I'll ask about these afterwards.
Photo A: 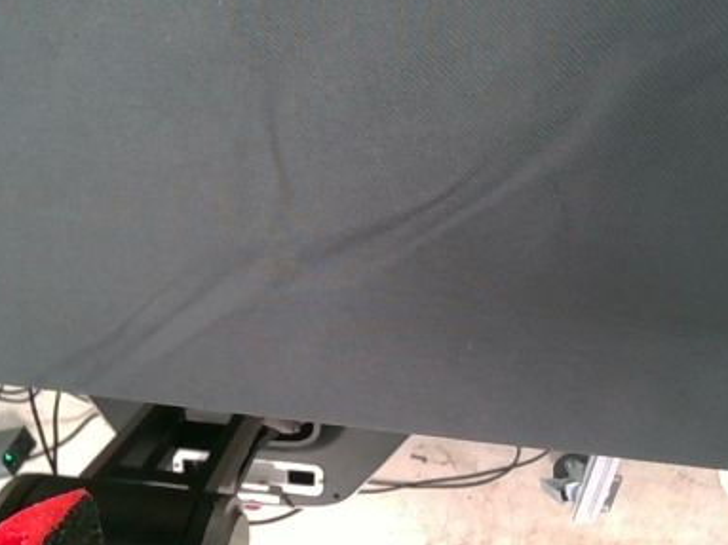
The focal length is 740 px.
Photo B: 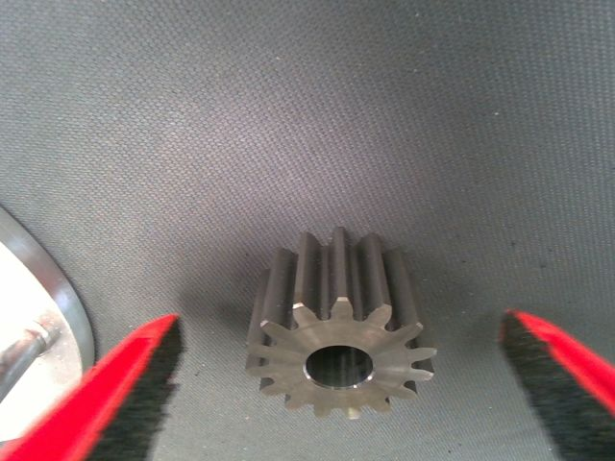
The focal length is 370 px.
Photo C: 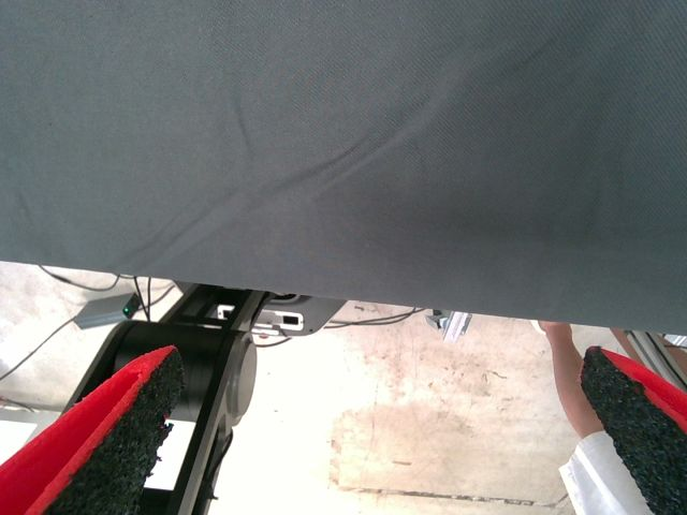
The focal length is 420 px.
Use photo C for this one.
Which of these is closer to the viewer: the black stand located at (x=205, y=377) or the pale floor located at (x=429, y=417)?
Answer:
the black stand
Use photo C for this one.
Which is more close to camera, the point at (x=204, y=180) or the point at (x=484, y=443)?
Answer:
the point at (x=204, y=180)
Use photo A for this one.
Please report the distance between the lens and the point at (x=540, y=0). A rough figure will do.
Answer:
18 cm
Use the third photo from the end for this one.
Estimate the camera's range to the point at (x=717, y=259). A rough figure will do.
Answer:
20 cm
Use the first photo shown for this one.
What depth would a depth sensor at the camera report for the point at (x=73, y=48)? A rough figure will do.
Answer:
19 cm
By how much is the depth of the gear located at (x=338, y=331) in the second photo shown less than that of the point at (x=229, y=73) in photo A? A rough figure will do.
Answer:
11 cm
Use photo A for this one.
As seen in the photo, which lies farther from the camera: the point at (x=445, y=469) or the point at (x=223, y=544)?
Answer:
the point at (x=445, y=469)
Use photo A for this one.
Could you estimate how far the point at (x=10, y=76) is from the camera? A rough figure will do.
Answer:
20 cm
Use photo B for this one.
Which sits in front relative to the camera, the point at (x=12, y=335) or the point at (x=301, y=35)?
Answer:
the point at (x=301, y=35)
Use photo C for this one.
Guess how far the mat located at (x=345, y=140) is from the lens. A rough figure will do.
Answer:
18 cm
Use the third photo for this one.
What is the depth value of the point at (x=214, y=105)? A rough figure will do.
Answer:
17 cm
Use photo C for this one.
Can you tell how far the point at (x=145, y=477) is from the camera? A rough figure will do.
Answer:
8 cm
